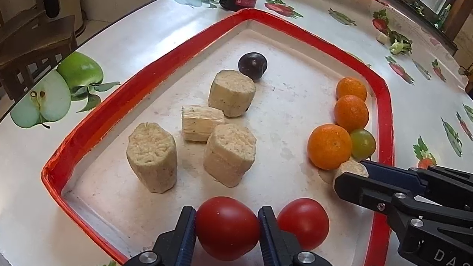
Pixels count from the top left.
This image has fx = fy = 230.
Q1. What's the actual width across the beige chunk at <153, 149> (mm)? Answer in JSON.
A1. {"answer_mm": 26}

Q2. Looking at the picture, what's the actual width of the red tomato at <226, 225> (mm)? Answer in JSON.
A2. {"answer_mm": 30}

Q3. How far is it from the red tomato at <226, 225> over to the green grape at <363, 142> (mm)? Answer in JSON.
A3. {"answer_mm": 145}

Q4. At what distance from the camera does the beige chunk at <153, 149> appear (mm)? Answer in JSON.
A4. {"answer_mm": 117}

